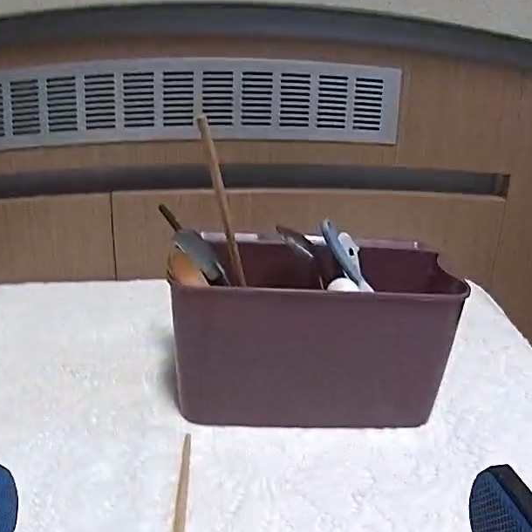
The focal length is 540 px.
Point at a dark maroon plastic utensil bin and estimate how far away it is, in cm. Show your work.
Position in the image: (270, 351)
Endpoints: (173, 330), (454, 335)
Size in the image = √((454 − 173)² + (335 − 330)²) = 281 px
True size ≈ 17.6 cm
Distance from the camera = focal length × true size / size in the image = 540 × 17.6 / 281 = 33.8 cm
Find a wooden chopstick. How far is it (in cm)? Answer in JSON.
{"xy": [183, 481], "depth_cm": 31.1}
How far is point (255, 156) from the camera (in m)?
0.515
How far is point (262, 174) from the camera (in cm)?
53.2
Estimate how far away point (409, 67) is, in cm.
48.6
